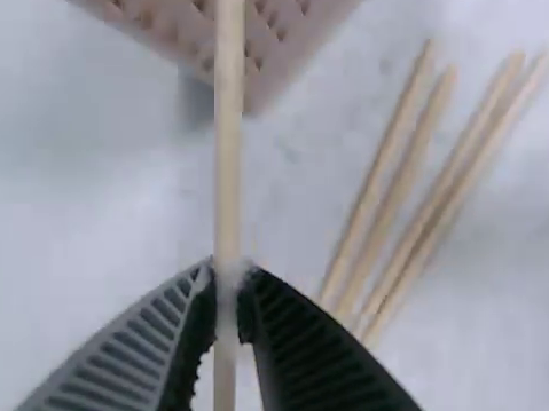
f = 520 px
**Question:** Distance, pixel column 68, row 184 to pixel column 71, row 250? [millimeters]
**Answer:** That's roughly 37 mm.

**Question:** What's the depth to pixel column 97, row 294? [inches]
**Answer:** Around 11.2 in.

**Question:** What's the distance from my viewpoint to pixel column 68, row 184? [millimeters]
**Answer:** The depth is 288 mm.

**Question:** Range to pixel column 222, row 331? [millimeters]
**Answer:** 131 mm, roughly.

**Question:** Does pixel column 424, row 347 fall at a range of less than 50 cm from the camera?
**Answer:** yes

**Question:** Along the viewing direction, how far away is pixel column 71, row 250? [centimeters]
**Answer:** The depth is 28.9 cm.

